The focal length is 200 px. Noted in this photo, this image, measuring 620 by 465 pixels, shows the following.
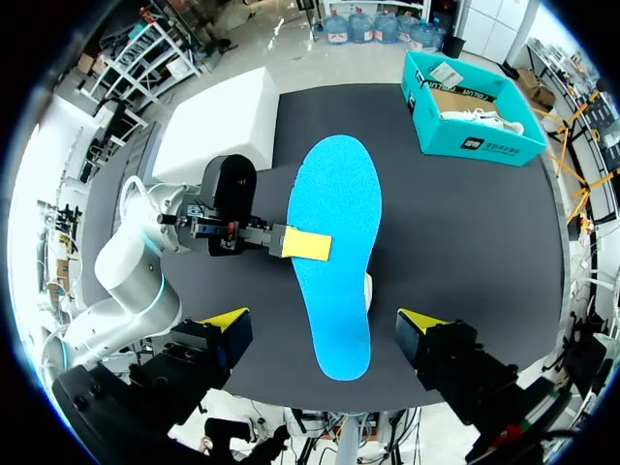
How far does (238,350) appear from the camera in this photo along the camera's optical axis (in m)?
0.083

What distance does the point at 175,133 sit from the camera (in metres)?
0.444

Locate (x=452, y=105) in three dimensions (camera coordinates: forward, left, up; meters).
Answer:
(0.461, -0.421, 0.438)

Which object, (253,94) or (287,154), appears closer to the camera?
(253,94)

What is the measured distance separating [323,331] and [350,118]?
54.6cm

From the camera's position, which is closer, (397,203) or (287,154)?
(397,203)

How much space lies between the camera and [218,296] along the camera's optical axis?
50.0cm

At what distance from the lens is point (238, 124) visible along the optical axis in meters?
0.394

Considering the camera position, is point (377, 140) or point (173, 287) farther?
point (173, 287)

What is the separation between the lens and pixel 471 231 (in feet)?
1.369

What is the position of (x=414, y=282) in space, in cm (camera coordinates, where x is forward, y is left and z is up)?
(42.7, -20.5, -10.1)

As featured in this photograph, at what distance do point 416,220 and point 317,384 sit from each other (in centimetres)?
47.9

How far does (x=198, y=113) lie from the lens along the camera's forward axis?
17.23 inches

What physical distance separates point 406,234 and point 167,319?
1.670ft

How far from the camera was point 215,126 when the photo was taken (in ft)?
1.342

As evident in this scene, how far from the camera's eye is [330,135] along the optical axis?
0.509m

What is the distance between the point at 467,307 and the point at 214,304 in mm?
677

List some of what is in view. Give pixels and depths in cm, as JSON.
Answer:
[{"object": "insole", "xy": [338, 252], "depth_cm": 18.0}]
